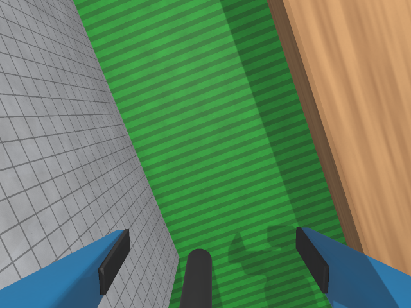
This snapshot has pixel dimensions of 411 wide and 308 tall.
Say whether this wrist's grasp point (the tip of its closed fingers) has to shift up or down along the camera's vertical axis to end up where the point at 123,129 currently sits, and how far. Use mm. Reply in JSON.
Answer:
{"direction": "up", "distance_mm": 123}

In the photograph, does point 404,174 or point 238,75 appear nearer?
point 404,174

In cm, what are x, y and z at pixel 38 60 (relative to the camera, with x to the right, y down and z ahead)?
(-34.0, -19.1, 59.8)

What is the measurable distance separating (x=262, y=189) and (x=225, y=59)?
17.98 inches

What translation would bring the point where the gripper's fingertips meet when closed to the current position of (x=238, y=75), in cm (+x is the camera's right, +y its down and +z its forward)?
(10.4, -30.1, 82.5)

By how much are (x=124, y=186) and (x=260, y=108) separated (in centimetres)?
50.6

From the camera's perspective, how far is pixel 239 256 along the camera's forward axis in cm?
105.9

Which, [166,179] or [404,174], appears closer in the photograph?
[404,174]

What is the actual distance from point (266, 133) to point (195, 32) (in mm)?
406

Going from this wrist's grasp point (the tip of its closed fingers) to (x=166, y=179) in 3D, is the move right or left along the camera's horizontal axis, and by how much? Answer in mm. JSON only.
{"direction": "left", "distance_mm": 141}

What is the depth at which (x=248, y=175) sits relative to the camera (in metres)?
1.02

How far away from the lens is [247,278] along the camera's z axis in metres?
1.07

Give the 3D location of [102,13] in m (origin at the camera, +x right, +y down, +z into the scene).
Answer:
(-0.334, -0.454, 0.949)

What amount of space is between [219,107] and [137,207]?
0.42 m

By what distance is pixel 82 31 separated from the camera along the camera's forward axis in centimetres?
92.6

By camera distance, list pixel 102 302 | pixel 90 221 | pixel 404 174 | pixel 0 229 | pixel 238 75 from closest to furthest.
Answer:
pixel 404 174
pixel 0 229
pixel 102 302
pixel 90 221
pixel 238 75

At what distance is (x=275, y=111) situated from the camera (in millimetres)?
982

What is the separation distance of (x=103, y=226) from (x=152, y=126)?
0.46m

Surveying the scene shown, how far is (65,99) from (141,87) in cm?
35.7

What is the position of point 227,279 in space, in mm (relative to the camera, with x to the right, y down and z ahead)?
(83, 460, 1073)

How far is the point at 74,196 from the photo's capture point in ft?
1.79

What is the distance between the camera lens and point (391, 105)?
149mm

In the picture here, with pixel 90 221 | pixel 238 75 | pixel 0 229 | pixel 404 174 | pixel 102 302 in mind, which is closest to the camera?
pixel 404 174

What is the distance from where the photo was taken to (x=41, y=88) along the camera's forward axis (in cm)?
56.9

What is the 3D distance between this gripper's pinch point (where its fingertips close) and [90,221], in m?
0.49

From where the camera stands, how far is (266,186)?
102.0cm
